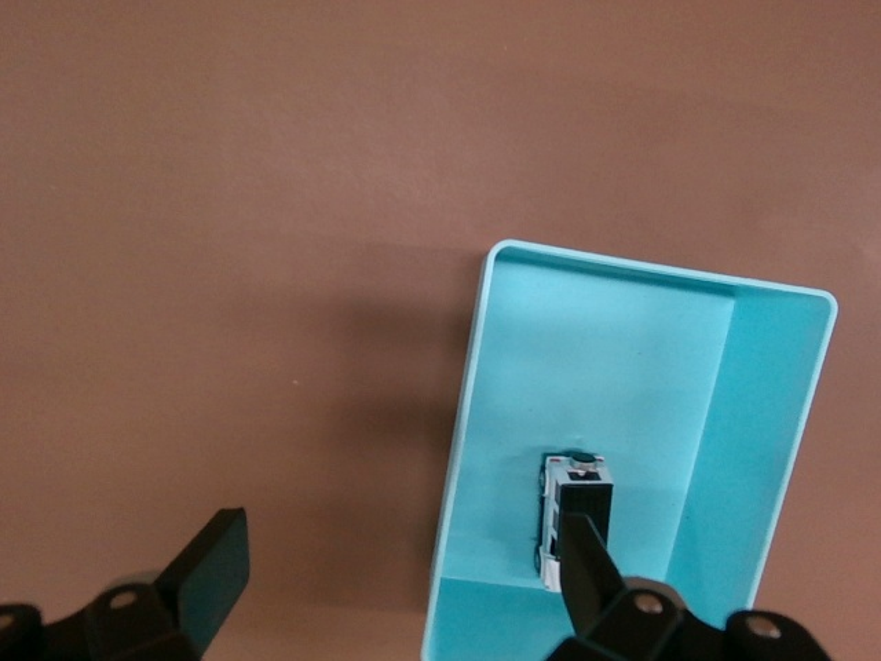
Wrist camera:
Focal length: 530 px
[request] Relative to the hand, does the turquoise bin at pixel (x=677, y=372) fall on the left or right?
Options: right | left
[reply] right
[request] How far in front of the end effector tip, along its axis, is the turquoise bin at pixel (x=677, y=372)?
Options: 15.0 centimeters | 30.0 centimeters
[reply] 30.0 centimeters
